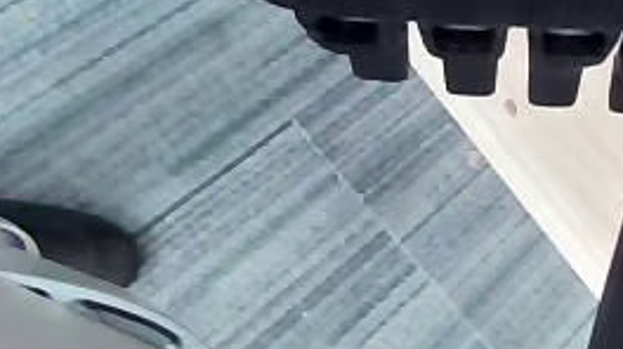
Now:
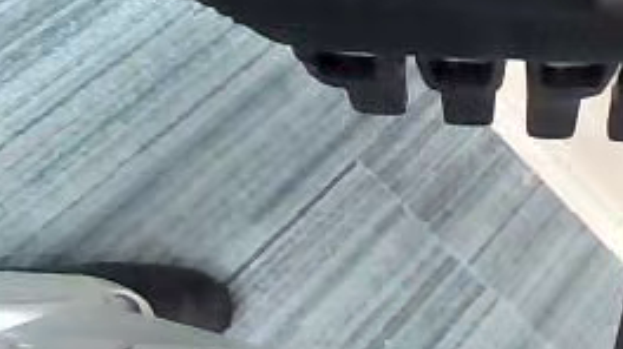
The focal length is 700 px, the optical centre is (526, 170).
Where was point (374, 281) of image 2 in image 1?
[298, 249]
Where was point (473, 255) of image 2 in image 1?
[406, 233]
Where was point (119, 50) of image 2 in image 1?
out of view
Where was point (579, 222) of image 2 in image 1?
[523, 211]
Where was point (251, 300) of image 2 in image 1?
[161, 256]
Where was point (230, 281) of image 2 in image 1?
[140, 234]
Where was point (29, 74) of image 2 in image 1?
out of view
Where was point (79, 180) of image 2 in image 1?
out of view
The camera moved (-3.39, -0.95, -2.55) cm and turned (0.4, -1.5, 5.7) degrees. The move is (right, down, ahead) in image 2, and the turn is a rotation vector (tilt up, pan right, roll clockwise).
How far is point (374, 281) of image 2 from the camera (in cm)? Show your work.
In image 1: (298, 249)
Lens distortion: small
Corrected for the turn = (298, 249) rotated by (-0.4, 1.5, -5.7) degrees = (327, 274)
Parallax in x = 327 - 374 = -47 px
Pixels from centre = 327 - 526 = -199 px
Depth = (focal length * move right - pixels from centre * move ahead) / parallax = (700 * (-3.39) - (-199) * (-2.55)) / (-47) = (-2373 - 507.45) / (-47) = -2880.45 / (-47) = 61.3 cm
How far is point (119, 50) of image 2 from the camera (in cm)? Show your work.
In image 1: out of view, so can't triangulate
Depth by eye ≈ 56.4 cm
